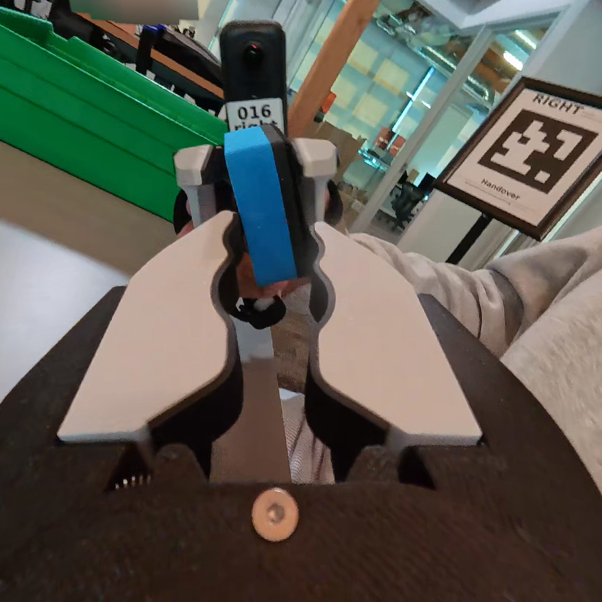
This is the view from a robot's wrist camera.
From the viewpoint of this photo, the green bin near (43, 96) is 0.327 metres away.
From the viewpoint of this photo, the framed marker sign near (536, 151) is 0.775 metres away.
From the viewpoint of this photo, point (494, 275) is 0.437 metres away.
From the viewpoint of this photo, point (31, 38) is 0.429 metres away.
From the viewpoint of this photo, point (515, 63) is 3.811 metres away.
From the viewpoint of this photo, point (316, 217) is 0.180 metres away.
